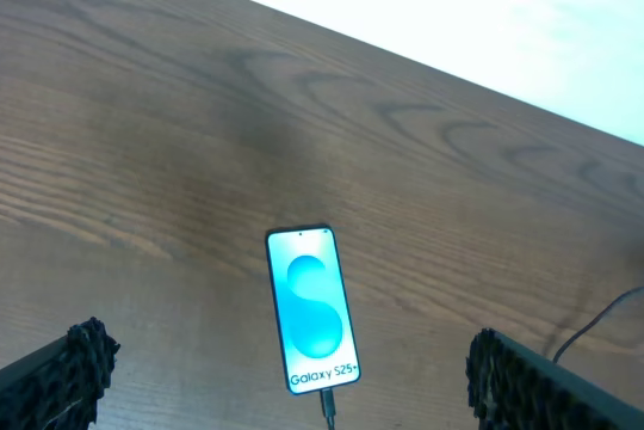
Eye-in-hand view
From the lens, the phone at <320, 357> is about 37.5 cm away.
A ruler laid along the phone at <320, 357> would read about 15.8 cm.
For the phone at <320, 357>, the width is 7.4 cm.
